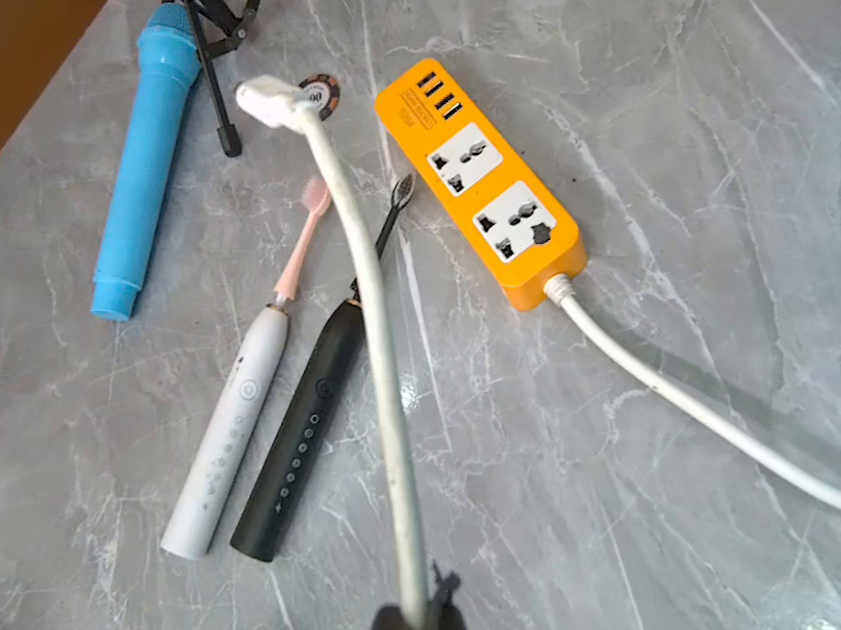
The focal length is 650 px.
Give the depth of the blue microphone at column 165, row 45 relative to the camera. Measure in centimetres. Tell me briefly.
Looks like 48.4 cm.

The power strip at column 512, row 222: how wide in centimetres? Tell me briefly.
Around 4.9 cm across.

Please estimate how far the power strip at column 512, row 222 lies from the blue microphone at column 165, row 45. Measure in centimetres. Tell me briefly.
30.7 cm or so.

